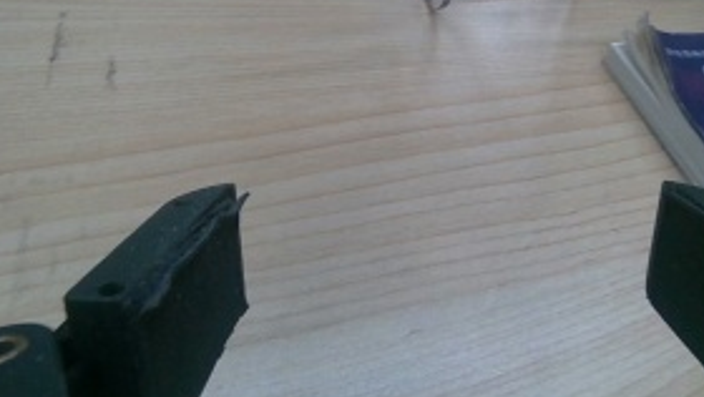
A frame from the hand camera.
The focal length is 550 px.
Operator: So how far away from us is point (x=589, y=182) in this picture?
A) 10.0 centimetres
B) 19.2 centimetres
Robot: B
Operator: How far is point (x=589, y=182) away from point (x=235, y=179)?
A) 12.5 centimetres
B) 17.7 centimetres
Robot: A
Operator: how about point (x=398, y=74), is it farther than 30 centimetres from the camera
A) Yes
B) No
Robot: B
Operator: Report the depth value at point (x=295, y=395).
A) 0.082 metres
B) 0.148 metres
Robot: B
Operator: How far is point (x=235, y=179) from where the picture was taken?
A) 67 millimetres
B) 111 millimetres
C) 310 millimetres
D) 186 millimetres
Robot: D
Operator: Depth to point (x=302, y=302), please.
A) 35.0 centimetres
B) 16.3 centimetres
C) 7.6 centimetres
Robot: B
